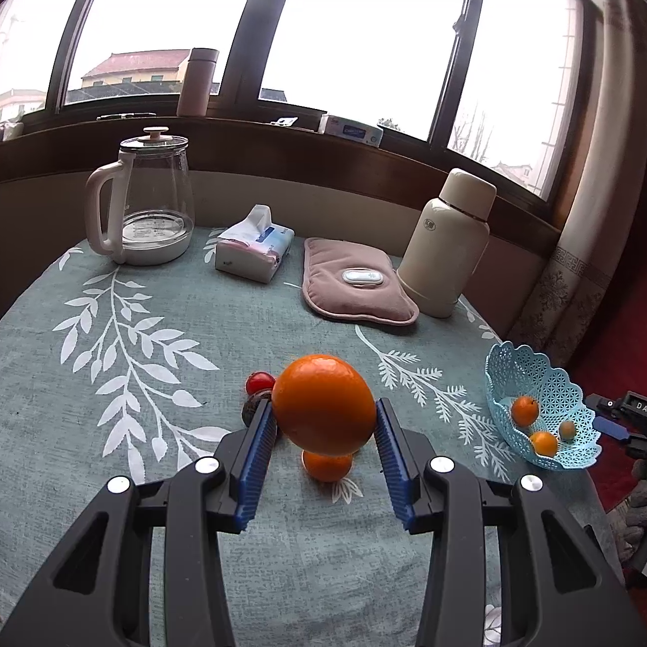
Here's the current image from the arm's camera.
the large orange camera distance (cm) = 10
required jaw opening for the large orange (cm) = 4
